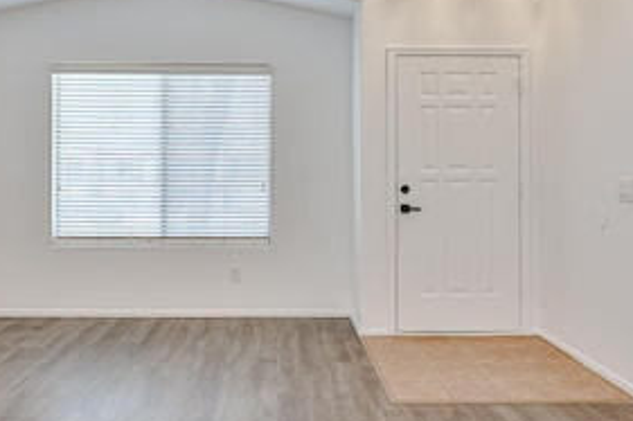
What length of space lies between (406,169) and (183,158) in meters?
1.82

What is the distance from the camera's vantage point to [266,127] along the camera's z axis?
5.52 m

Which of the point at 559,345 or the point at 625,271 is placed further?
the point at 559,345

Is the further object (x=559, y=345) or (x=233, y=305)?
(x=233, y=305)

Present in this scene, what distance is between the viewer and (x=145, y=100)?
215 inches

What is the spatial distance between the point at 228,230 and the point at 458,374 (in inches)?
89.4

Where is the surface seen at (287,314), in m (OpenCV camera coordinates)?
(-0.25, 0.82, 5.52)

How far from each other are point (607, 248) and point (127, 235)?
3502 millimetres

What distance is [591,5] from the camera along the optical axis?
13.5ft

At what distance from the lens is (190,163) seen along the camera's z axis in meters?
5.51

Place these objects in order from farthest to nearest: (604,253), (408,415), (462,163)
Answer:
(462,163)
(604,253)
(408,415)

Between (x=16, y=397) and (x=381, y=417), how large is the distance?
6.17ft

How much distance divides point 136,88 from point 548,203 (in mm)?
3252

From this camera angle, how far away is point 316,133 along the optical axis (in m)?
5.52

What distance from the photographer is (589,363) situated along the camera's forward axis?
4.20 metres

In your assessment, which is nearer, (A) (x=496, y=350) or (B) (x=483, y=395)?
(B) (x=483, y=395)

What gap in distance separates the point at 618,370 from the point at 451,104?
2.05 m

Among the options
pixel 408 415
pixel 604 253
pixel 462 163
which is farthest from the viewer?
pixel 462 163

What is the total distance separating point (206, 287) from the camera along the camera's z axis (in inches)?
217

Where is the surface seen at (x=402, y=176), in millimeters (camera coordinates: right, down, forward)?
(597, -248, 4913)

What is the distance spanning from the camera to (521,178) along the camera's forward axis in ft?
16.3

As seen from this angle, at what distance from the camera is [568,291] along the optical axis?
4.51 metres

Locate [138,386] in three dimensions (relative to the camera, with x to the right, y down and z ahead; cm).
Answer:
(-98, 96, 376)
